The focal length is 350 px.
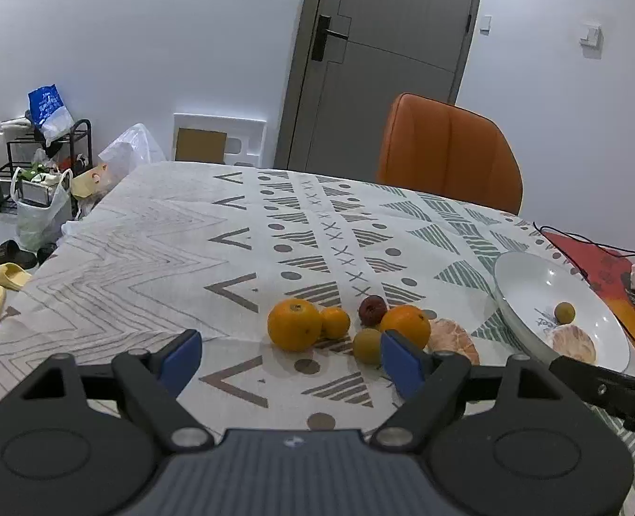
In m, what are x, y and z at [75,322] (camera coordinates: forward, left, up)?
(0.209, 0.177, -0.048)

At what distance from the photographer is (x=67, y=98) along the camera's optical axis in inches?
52.00

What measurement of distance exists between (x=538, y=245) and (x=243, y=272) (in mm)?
494

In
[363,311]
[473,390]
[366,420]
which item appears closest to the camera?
[473,390]

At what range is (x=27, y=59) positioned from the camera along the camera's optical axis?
44.38 inches

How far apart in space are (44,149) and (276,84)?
123.7cm

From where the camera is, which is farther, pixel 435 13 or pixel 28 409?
pixel 435 13

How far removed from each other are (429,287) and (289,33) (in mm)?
1504

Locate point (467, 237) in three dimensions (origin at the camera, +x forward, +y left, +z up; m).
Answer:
(0.468, -0.214, 0.028)

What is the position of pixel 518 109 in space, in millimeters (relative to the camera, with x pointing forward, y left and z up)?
(1196, -851, 611)

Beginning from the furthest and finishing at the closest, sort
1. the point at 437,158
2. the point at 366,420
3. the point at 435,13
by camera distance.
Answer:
the point at 435,13
the point at 437,158
the point at 366,420

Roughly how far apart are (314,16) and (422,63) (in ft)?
1.96

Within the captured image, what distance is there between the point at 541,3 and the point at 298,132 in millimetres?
1342

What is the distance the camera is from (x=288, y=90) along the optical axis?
1.54 meters

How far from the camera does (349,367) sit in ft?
0.80

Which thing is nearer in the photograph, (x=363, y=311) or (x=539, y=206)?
(x=363, y=311)

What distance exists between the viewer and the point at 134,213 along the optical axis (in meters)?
0.35

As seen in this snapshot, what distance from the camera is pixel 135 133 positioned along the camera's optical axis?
135.9cm

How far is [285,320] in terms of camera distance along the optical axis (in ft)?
0.77

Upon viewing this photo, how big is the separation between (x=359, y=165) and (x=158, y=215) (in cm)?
156.2

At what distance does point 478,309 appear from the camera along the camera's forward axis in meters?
0.33

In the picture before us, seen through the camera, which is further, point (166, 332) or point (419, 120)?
point (419, 120)

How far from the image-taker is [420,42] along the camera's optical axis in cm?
146.8
